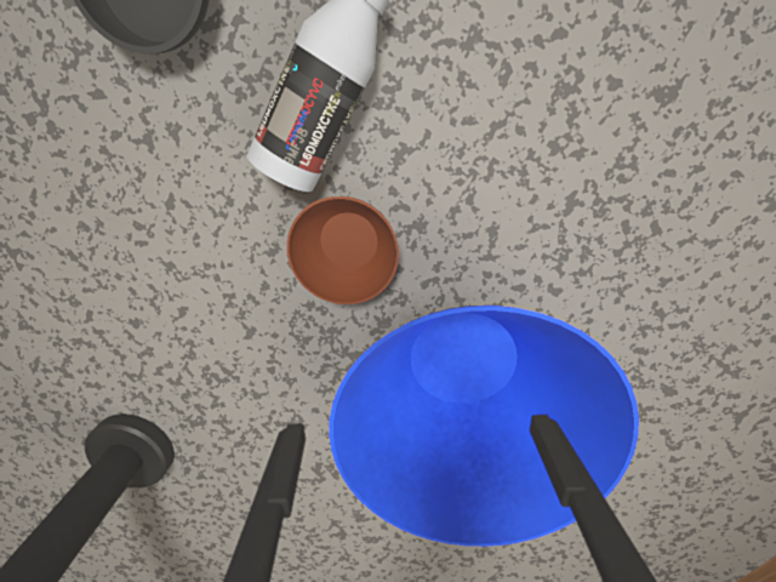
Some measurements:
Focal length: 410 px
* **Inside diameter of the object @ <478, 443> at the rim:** 8.1 inches
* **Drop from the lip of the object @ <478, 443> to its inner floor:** 4.2 inches
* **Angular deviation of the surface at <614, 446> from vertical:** 23 deg
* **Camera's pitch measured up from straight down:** 23 deg
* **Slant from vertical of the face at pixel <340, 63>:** 68 deg
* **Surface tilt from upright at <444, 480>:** 26 deg
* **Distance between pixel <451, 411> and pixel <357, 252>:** 7.1 inches
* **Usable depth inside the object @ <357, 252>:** 1.3 inches
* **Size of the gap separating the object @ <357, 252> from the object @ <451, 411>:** 1.4 inches
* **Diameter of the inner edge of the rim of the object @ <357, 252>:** 3.3 inches
